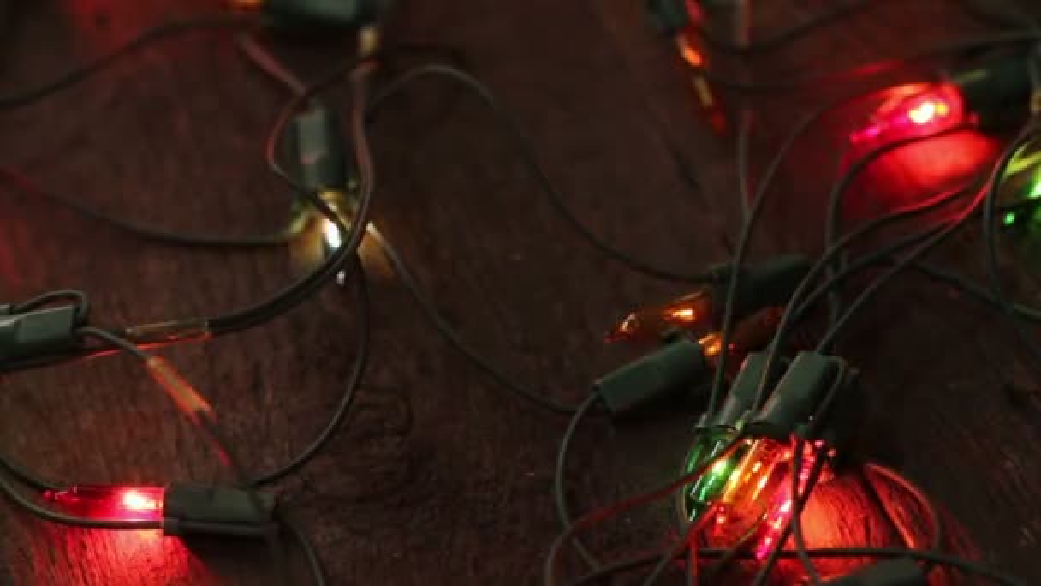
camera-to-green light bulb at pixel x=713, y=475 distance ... 29 cm
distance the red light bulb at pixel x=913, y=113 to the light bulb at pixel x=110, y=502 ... 17 cm
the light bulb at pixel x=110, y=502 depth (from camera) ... 30 cm
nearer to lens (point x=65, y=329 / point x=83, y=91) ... point x=65, y=329
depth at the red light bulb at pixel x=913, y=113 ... 34 cm
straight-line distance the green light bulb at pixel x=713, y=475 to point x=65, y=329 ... 11 cm
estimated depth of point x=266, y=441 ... 31 cm
